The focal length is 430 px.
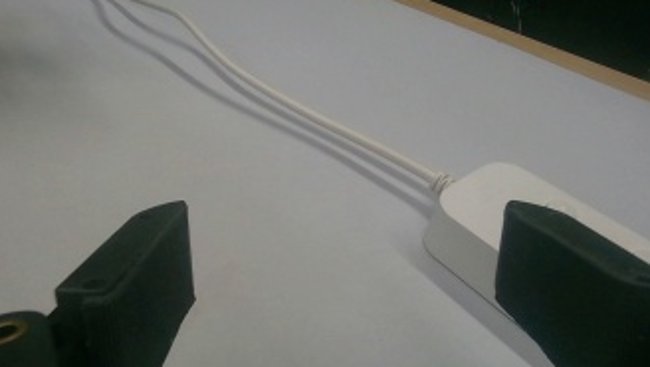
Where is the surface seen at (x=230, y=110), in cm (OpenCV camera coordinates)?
(-7.1, -5.5, 32.3)

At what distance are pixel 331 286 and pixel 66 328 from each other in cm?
15.7

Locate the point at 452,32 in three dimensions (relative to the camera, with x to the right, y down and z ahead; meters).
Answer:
(0.139, -0.165, 0.487)

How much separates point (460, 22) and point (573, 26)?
1.56 metres

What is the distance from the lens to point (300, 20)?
47.7 cm

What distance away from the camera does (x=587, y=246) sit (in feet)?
0.26

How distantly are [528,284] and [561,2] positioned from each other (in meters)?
2.12

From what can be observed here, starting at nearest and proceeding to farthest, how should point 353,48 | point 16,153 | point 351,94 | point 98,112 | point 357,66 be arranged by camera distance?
1. point 16,153
2. point 98,112
3. point 351,94
4. point 357,66
5. point 353,48

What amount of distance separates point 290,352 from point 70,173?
175 millimetres

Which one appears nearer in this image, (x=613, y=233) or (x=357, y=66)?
(x=613, y=233)

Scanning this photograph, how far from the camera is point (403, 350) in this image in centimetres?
18.7

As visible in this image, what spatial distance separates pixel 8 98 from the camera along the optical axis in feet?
1.00

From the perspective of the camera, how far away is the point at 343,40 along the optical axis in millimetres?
445

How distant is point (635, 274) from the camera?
0.229 feet

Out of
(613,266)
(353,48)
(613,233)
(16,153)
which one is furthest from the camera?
(353,48)

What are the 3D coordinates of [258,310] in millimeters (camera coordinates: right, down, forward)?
(-31, 58, 195)

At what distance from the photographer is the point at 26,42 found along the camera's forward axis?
1.235 ft

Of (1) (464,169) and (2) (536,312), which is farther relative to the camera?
(1) (464,169)

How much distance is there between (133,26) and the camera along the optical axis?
1.388ft

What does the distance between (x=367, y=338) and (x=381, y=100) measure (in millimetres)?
216

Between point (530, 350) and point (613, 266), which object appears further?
point (530, 350)

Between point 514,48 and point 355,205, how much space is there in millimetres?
318

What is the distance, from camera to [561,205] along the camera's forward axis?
22.5 centimetres
